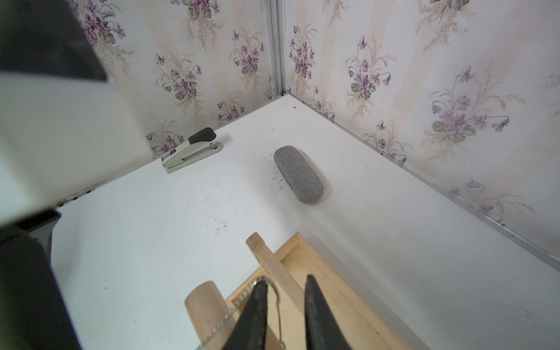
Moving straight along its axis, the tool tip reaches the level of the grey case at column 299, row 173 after 12.7 in.
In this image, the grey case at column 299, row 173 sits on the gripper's right.
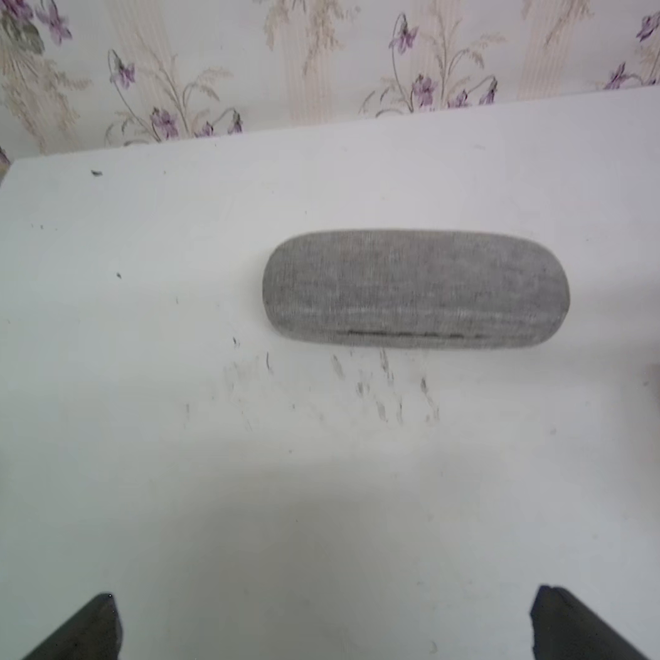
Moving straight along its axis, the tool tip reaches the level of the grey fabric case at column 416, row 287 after 5.6 in.
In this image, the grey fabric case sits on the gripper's right.
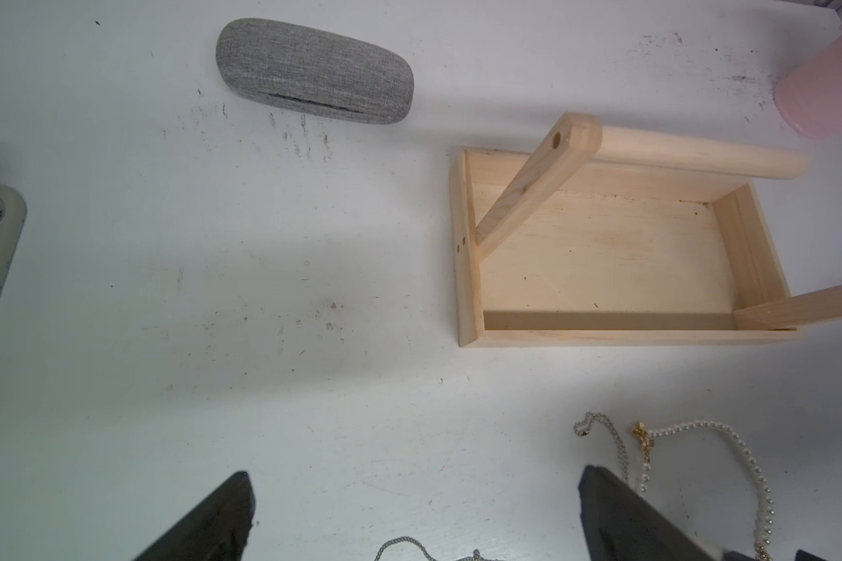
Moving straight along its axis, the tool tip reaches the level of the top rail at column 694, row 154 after 4.5 in.
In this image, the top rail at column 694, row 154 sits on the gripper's right.
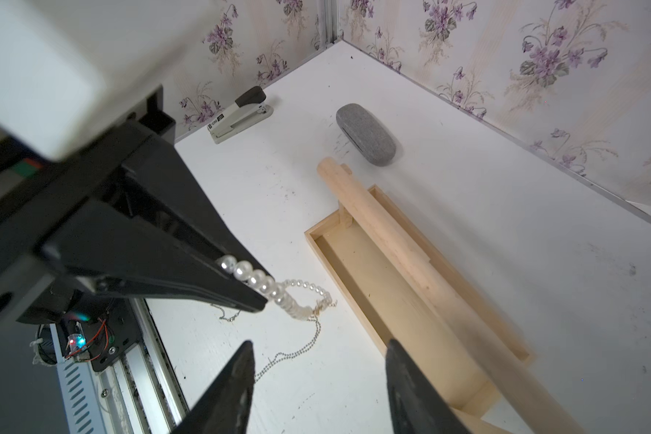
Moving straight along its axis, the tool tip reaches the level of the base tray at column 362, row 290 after 9.2 in.
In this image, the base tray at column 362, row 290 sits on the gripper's right.
